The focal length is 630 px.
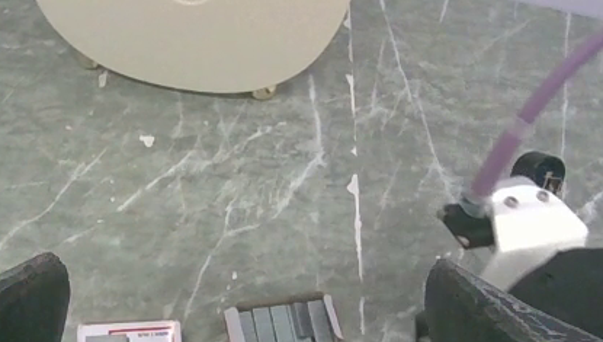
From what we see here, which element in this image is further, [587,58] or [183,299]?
[587,58]

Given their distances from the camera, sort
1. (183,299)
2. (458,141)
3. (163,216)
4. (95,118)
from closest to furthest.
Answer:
(183,299), (163,216), (95,118), (458,141)

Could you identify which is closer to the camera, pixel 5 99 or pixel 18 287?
pixel 18 287

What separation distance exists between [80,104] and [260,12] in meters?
0.18

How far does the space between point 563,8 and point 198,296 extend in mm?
566

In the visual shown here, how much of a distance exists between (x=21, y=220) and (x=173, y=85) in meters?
0.17

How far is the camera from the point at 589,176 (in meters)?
0.62

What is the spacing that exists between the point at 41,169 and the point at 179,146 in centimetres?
11.1

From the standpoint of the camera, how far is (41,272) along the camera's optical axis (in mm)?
129

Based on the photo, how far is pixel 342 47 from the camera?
630mm

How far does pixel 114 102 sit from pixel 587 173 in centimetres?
45.3

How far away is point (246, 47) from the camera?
1.597 feet

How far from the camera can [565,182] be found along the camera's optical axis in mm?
611

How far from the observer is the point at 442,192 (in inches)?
22.28

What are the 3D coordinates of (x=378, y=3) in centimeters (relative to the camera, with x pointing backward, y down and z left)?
(-68.0, -17.7, -8.1)

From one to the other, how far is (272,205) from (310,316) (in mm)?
98

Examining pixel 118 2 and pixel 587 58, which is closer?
pixel 118 2

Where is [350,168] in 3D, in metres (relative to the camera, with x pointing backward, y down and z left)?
(-0.554, -0.002, -0.042)

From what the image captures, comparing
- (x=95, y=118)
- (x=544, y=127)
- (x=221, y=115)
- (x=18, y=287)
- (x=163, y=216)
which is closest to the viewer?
(x=18, y=287)

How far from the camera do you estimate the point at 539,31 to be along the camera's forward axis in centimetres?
72.6

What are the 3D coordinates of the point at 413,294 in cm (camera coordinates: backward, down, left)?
(-50.3, 9.9, -8.9)

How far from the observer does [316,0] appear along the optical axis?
443mm

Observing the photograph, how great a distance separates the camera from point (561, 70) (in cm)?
67.7
